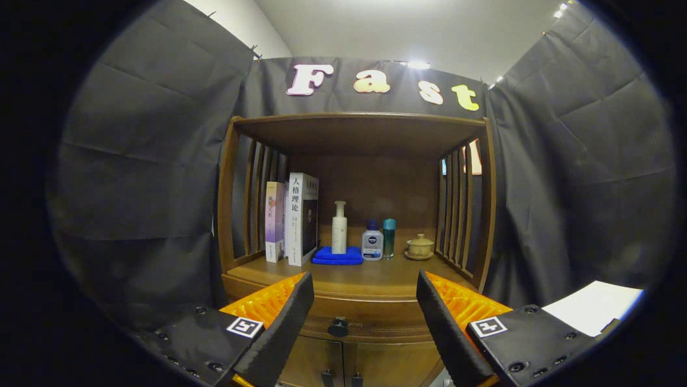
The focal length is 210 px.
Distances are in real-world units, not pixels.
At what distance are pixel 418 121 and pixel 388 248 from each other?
0.411m

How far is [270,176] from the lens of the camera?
0.621 metres

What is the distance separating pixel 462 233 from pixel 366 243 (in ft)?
0.862

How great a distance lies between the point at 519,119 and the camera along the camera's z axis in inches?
35.67

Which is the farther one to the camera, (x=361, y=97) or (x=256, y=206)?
(x=361, y=97)

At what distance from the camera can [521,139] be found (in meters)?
0.901

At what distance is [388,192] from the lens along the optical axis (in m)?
0.692

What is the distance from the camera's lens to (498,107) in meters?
1.127

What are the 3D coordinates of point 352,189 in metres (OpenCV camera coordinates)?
(0.030, -0.016, 0.712)

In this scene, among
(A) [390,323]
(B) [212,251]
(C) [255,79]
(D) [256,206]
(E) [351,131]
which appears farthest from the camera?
(C) [255,79]

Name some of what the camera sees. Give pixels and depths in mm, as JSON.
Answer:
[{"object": "dark round knob", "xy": [338, 326], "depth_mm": 301}, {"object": "blue cloth", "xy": [330, 258], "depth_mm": 548}, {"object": "wooden cabinet", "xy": [357, 273], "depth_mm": 480}, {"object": "white pump bottle", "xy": [339, 228], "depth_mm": 618}, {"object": "lidded ceramic cup", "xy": [420, 247], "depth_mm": 561}, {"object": "small white bottle", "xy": [372, 242], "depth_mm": 578}]

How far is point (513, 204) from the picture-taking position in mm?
863

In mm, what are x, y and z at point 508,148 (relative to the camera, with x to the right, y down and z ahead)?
(990, -317, 974)

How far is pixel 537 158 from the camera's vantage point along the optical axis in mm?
766

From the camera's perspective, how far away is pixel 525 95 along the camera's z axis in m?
0.822

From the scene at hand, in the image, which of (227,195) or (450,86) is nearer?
(227,195)

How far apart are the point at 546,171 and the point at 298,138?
1152mm

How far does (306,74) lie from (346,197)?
42.26 inches
